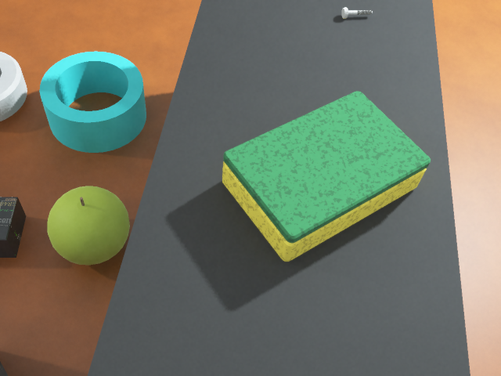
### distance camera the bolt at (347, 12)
Approximately 393 millimeters.

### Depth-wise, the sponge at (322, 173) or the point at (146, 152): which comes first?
The sponge at (322, 173).

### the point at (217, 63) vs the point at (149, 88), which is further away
The point at (149, 88).

